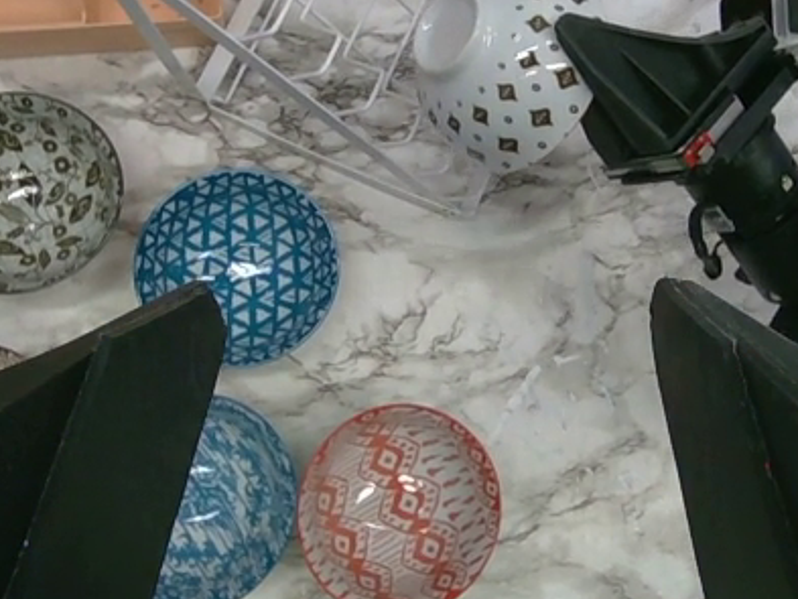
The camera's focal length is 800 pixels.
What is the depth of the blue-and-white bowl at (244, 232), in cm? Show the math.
Actual size: about 11.5 cm
Edge pixels: (164, 203), (321, 319)
Apparent size = sqrt((321 - 164)^2 + (319 - 203)^2) = 195 px
Distance = focal length * actual size / apparent size = 800 * 11.5 / 195 = 47.2 cm
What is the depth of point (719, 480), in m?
0.112
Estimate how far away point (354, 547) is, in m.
0.484
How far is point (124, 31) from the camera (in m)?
0.505
